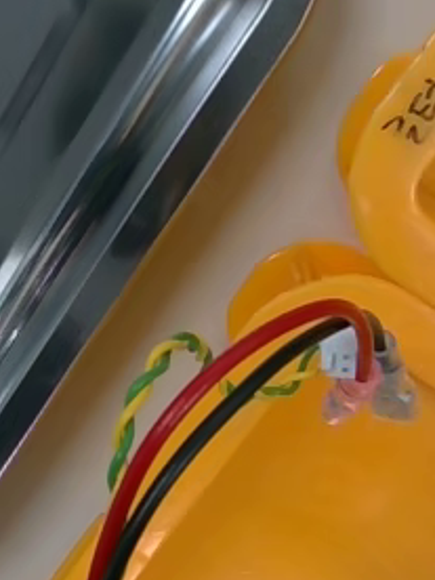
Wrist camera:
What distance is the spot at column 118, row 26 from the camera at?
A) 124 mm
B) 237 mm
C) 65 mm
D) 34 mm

B

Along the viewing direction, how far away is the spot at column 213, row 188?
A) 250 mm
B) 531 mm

A

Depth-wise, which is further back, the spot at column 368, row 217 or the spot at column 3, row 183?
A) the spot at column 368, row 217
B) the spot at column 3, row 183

B

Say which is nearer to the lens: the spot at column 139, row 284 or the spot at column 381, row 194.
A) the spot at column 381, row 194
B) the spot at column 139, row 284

A

